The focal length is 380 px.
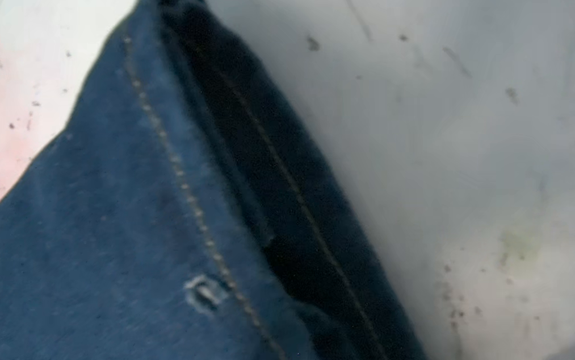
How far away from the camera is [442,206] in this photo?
97mm

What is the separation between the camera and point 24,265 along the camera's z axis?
6.26 inches

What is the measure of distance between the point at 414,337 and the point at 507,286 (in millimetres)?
30

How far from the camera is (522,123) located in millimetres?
84

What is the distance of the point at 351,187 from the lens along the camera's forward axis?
0.368 feet

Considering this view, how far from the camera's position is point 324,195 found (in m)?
0.117

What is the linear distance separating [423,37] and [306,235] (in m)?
0.061

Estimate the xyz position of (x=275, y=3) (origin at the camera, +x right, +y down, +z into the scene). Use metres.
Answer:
(-0.002, -0.048, 0.124)

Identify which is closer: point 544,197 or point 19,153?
point 544,197

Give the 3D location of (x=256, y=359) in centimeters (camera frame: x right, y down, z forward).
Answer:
(-0.8, 4.7, 10.5)

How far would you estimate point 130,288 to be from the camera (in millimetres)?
126

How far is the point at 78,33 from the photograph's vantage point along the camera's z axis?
18.3cm

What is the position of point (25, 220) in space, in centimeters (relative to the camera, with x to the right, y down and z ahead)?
(-9.1, 1.5, 15.6)

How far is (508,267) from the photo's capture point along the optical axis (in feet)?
0.285

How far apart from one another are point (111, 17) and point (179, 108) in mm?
79

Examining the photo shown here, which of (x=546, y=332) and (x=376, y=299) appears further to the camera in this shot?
(x=376, y=299)

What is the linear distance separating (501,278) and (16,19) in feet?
0.748

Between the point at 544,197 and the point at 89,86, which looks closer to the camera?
the point at 544,197

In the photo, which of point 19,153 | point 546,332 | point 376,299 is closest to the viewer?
point 546,332

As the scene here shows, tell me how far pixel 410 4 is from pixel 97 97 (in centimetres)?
9.2

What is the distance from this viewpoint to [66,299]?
0.479 ft

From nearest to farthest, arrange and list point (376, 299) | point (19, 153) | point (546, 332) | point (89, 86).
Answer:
point (546, 332)
point (376, 299)
point (89, 86)
point (19, 153)
